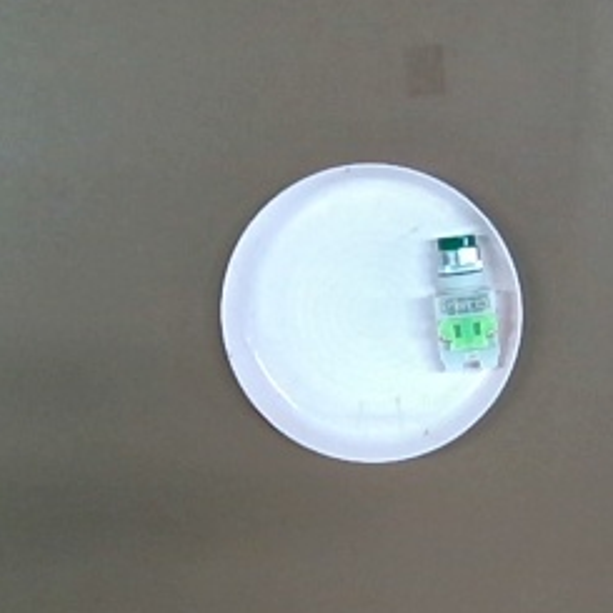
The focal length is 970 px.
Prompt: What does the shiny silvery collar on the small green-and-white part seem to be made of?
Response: It seems to be made of metal.

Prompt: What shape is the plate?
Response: The plate is round.

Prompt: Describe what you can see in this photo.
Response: A pale dish sits on a plain brownish surface, seen from above. Near its right side lies a small part with a dark green end, a silvery collar and a bright green section. The rest of the surface is mostly bare, apart from a faint darker patch near the top.

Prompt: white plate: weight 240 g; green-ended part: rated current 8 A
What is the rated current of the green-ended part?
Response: The green-ended part has a rated current of 8 A.

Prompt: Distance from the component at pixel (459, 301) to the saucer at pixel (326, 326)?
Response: 8.7 centimetres

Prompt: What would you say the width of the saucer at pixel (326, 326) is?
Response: 18.6 centimetres

